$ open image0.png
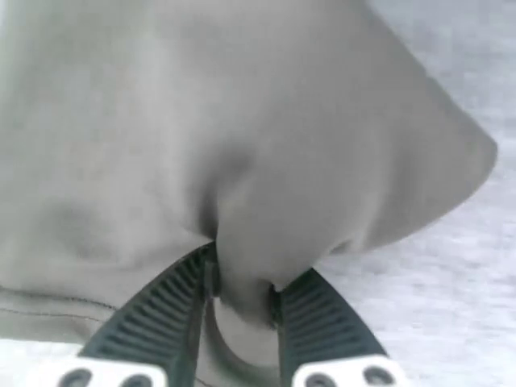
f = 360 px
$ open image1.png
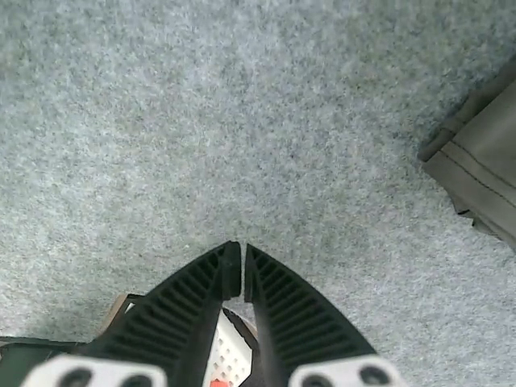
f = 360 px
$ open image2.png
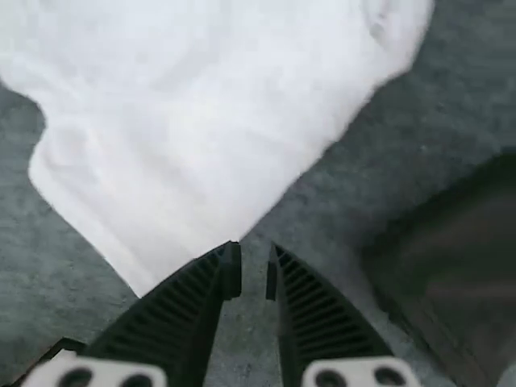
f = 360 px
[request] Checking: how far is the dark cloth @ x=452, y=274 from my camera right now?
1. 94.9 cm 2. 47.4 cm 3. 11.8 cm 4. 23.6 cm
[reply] 4
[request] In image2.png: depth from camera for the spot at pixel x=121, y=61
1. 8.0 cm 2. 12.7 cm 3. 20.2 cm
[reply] 3
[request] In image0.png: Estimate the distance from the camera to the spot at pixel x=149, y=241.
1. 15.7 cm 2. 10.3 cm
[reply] 1
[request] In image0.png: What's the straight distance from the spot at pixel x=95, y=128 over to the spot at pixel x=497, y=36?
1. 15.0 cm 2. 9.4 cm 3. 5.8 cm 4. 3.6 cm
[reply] 1
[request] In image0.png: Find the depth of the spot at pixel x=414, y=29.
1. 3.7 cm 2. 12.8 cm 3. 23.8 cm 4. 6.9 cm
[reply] 2
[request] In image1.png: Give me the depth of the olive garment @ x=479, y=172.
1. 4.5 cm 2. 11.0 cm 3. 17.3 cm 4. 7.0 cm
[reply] 3
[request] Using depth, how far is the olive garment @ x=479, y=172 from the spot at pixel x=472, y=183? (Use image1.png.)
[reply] 0.6 cm
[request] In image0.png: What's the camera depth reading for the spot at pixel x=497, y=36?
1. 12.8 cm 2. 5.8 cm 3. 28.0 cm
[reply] 1
